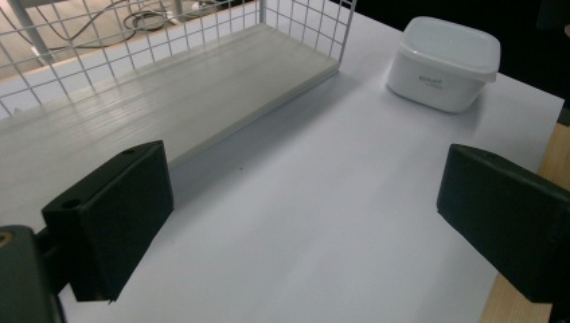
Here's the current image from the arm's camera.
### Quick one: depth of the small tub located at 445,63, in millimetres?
326

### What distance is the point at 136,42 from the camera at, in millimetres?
397

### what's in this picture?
a gripper's two dark jaws are over a white surface, with a white lidded container on the right and a pale board edged by white wire mesh on the left.

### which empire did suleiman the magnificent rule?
the ottoman empire

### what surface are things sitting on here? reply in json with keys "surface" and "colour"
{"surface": "flat tabletop or sheet", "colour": "white"}

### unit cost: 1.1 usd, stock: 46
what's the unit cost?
1.1 usd

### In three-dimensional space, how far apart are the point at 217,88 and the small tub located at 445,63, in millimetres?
260

